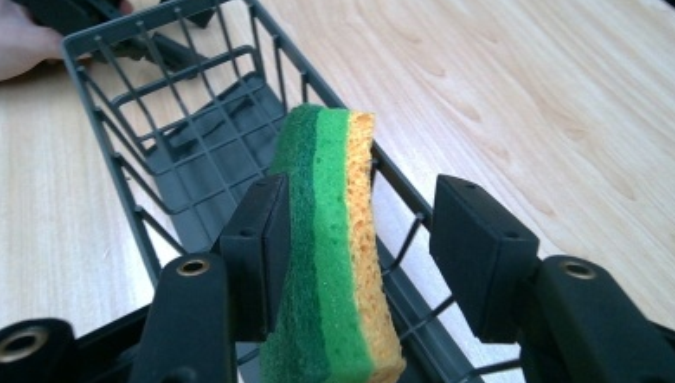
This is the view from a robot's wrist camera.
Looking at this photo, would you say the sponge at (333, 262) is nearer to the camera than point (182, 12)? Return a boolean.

True

